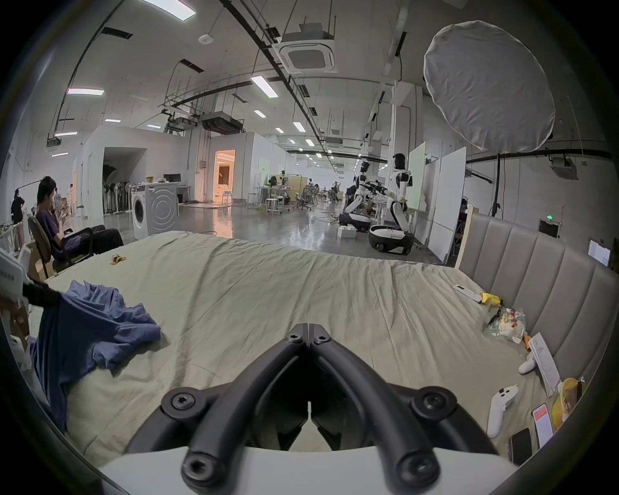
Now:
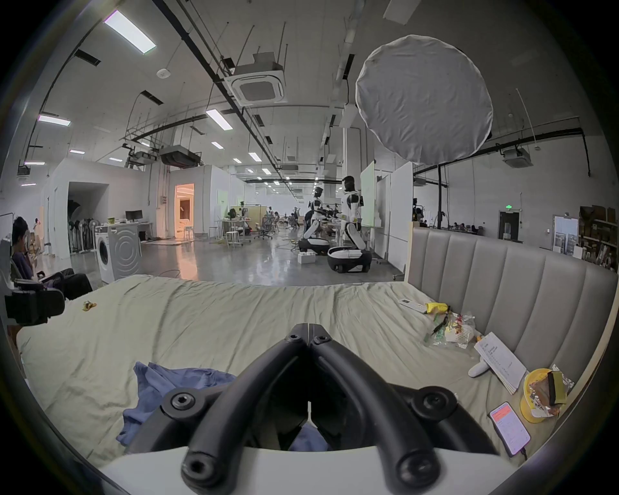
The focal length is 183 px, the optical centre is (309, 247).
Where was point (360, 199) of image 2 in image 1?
[409, 179]
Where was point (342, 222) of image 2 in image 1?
[389, 200]
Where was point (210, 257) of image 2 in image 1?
[246, 222]
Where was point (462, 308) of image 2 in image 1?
[514, 304]
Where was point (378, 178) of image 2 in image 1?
[427, 161]
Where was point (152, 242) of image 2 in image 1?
[189, 205]
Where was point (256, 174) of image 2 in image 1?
[298, 145]
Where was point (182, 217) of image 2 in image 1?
[220, 182]
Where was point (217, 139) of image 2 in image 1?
[260, 107]
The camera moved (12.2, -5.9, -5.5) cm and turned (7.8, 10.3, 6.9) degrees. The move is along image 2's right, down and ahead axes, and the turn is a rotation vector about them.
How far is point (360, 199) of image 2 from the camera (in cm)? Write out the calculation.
Same point in image 1: (409, 179)
Lens distortion: too large to triangulate
Depth ≈ 269.3 cm
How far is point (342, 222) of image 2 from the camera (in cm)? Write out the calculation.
Same point in image 1: (389, 200)
Lens distortion: too large to triangulate
Depth ≈ 285.2 cm
